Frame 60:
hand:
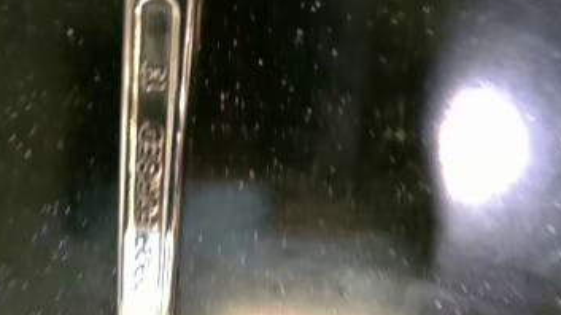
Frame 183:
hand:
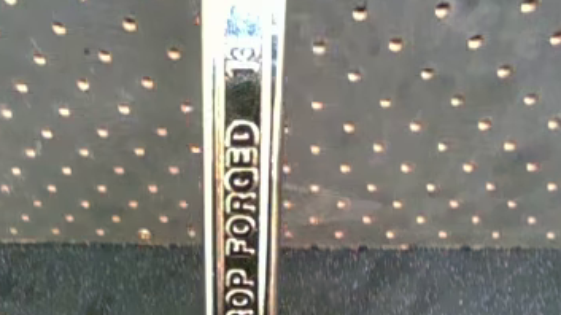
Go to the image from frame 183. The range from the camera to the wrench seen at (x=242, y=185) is 3 inches.
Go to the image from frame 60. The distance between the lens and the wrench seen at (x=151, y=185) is 4 inches.
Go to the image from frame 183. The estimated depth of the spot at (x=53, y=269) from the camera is 11 inches.
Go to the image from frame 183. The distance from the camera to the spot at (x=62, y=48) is 7 inches.
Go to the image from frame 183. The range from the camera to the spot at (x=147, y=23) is 7 inches.
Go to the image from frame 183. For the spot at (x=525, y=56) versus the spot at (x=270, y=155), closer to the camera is the spot at (x=270, y=155).
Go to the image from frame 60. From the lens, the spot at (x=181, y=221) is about 5 inches away.
